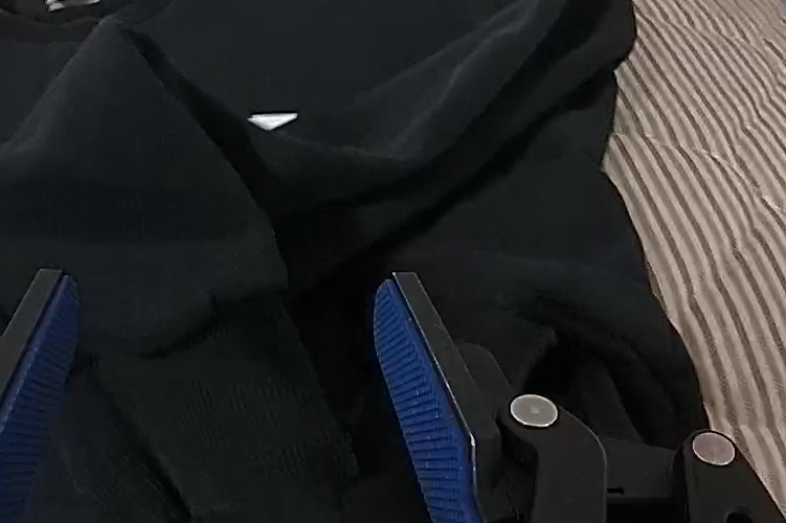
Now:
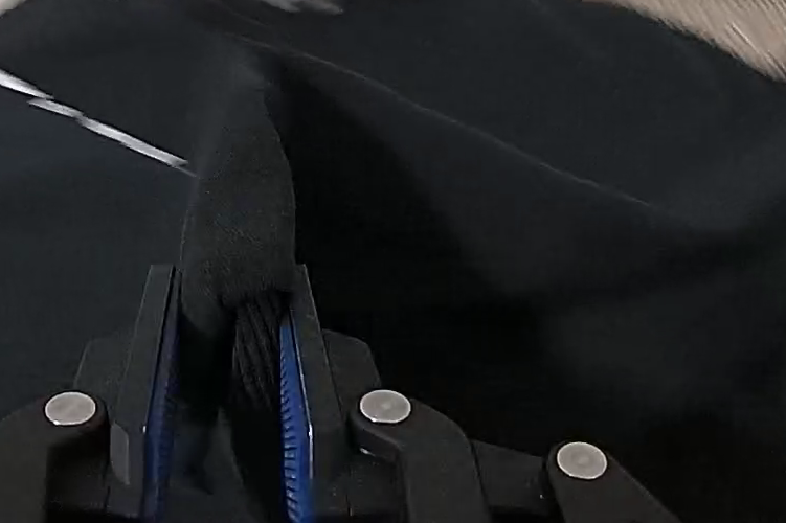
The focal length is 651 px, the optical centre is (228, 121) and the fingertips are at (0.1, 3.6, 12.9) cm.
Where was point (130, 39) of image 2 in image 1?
out of view
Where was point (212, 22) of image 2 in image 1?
[8, 31]
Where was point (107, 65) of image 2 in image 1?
out of view
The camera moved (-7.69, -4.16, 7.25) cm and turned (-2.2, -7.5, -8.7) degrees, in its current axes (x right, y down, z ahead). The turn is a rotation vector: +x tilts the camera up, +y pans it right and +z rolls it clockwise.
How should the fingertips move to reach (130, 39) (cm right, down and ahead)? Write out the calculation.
In image 1: out of view, so can't triangulate
Depth ≈ 36.6 cm
Right of the camera = (x - centre x) * depth / focal length = (130 - 228) * 36.6 / 651 = -5.5 cm
Down from the camera = (y - centre y) * depth / focal length = (39 - 121) * 36.6 / 651 = -4.6 cm
Offset = (right, down, depth) - fingertips = (-5.5, -4.6, 36.6) - (0.1, 3.6, 12.9) = (-5.6, -8.2, 23.7) cm
If I closed now, would that point be between the fingertips? no
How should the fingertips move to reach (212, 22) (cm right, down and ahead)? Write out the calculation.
In image 1: (8, 31)
Lens distortion: too large to triangulate
Depth ≈ 36.4 cm
Right of the camera = (x - centre x) * depth / focal length = (212 - 228) * 36.4 / 651 = -0.9 cm
Down from the camera = (y - centre y) * depth / focal length = (22 - 121) * 36.4 / 651 = -5.5 cm
Offset = (right, down, depth) - fingertips = (-0.9, -5.5, 36.4) - (0.1, 3.6, 12.9) = (-1.0, -9.1, 23.5) cm
If I closed now, would that point be between the fingertips? no
